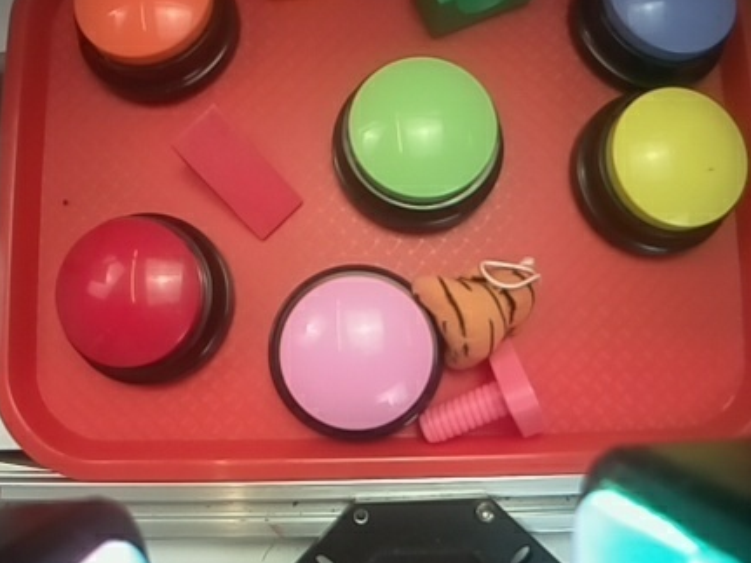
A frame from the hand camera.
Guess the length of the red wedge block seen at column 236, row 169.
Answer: Around 6 centimeters
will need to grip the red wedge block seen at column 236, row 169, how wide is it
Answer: Around 3 centimeters
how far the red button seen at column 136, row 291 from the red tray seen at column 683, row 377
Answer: Around 27 centimeters
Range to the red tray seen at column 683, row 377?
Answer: Around 29 centimeters
